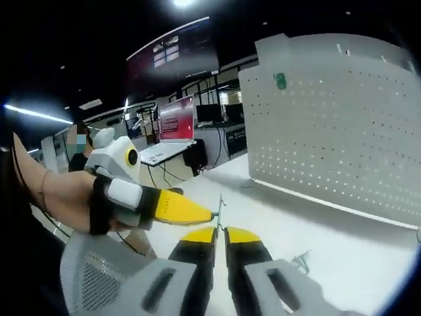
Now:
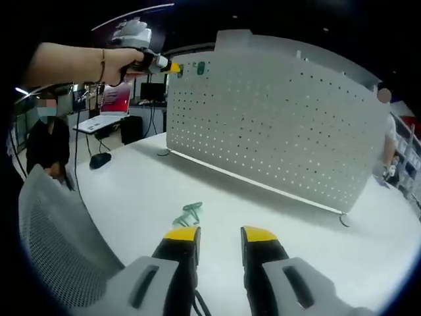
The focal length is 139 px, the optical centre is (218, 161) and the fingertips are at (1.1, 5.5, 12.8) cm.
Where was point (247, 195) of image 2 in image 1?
[342, 227]
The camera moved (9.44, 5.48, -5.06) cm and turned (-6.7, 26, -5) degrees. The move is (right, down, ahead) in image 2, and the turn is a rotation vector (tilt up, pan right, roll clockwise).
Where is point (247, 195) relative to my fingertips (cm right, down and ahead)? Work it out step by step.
Same point in image 1: (342, 227)
Lens distortion: too large to triangulate
Estimated depth ~ 35.9 cm
Right of the camera ~ 7.5 cm
Down from the camera ~ 9.2 cm
From the fingertips = (right, down, depth) - fingertips = (7.5, 9.2, 35.9) - (1.1, 5.5, 12.8) = (6.4, 3.7, 23.1) cm
Between the fingers? no
